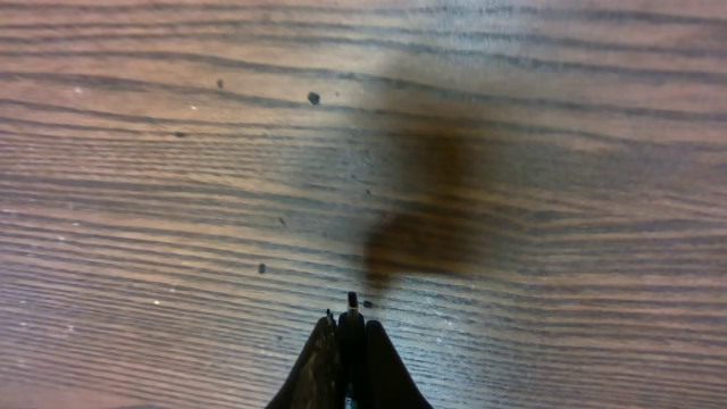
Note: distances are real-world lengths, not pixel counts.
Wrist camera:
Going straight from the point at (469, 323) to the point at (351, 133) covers 7.0 cm.
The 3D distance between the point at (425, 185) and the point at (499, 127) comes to 2.6 cm.
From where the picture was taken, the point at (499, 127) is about 10.2 cm away.
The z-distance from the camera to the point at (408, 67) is 10.2 cm.
